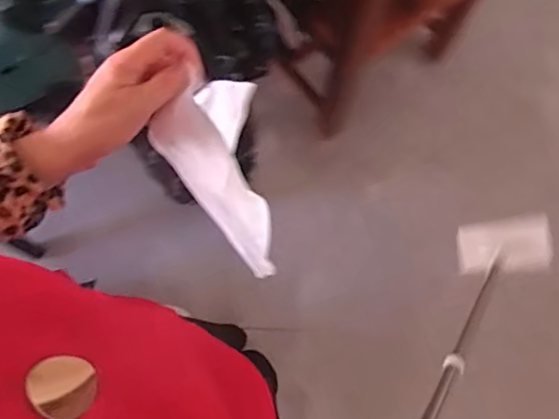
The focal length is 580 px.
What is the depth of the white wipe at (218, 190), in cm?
56.3
